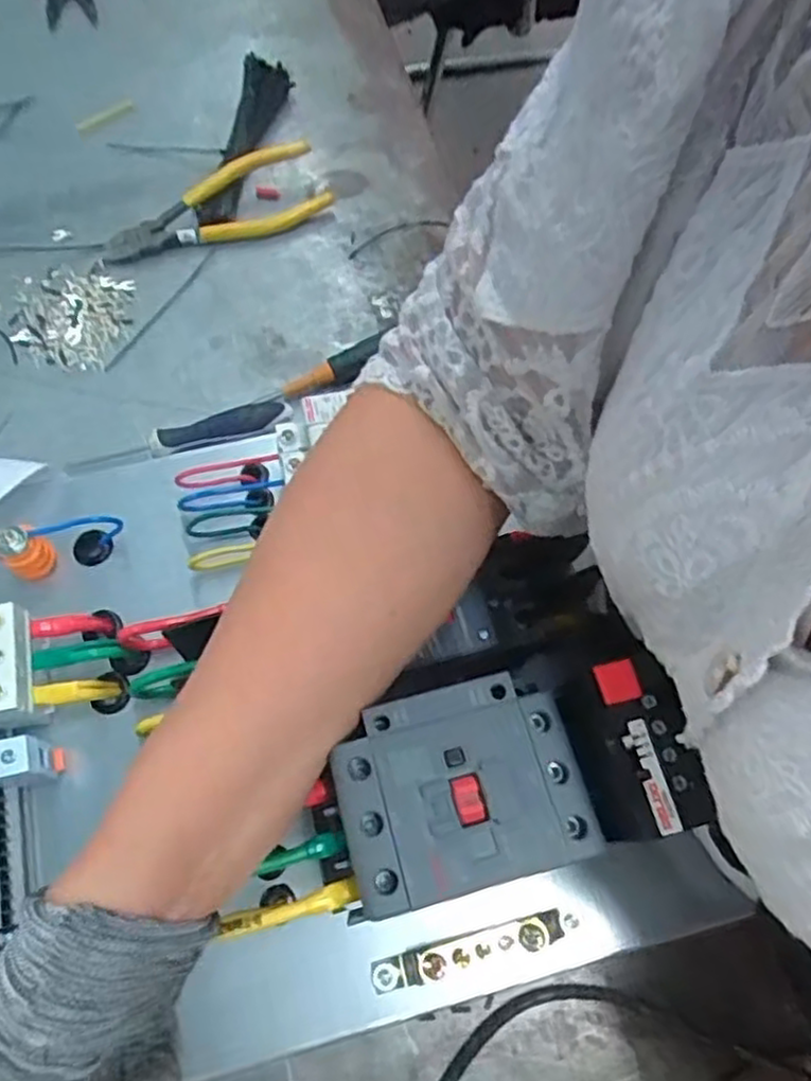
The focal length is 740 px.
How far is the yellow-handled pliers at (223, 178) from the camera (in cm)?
54.7
